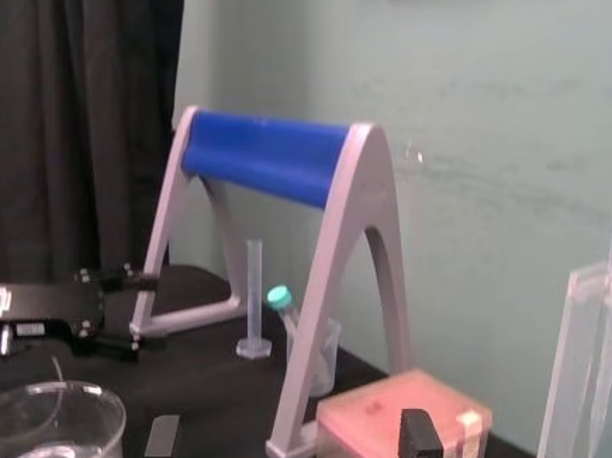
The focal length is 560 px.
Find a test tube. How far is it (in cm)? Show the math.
Pixel: (251, 347)
Opposite edges: (253, 240), (253, 358)
Apparent size = 358 − 240 = 118 px
Actual size ≈ 13.6 cm
Distance = focal length × actual size / apparent size = 560 × 13.6 / 118 = 64.5 cm
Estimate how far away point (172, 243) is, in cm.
154.6
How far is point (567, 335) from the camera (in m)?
0.35
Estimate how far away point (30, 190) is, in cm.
117.6
